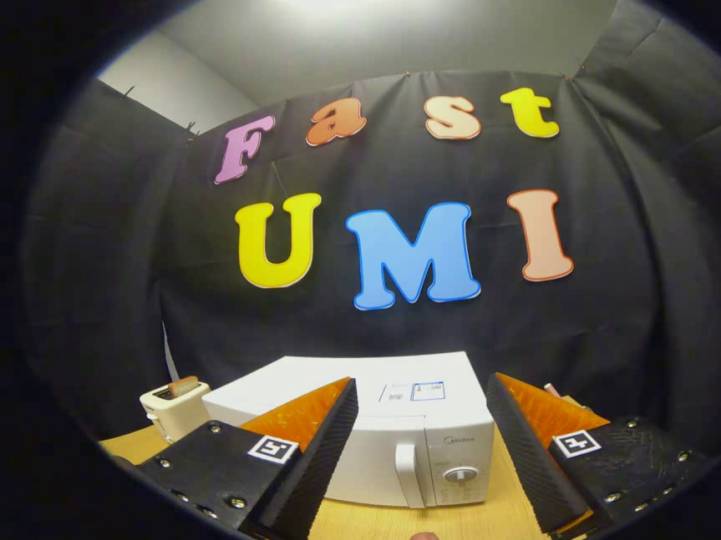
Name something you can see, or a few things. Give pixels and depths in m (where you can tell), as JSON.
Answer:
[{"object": "vertical handle", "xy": [407, 475], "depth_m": 0.215}, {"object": "cream toaster", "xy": [172, 411]}, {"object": "round dial", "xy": [461, 475], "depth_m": 0.208}, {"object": "white microwave", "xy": [414, 430], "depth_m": 0.230}, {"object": "wooden table", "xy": [398, 529]}]

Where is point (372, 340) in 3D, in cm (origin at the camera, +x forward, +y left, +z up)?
(67.7, -2.5, -20.7)

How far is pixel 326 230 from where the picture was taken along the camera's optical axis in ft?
2.468

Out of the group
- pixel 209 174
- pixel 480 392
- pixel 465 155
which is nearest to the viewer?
pixel 480 392

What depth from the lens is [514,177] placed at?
2.054 ft

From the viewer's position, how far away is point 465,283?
24.59 inches

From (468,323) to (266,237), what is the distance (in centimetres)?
63.9

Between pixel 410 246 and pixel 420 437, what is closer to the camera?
pixel 420 437

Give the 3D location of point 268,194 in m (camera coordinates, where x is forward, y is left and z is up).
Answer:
(0.834, 0.311, 0.276)

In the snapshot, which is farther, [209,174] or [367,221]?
[209,174]

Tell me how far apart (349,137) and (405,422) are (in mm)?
865

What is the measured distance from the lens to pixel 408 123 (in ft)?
2.414

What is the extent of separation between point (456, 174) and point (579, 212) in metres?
0.368

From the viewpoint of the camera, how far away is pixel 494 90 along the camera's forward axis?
2.226 ft

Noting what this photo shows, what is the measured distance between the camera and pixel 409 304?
66.0cm

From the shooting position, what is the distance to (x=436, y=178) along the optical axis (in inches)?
26.93

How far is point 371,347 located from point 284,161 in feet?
2.382

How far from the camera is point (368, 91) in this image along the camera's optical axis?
2.648 feet
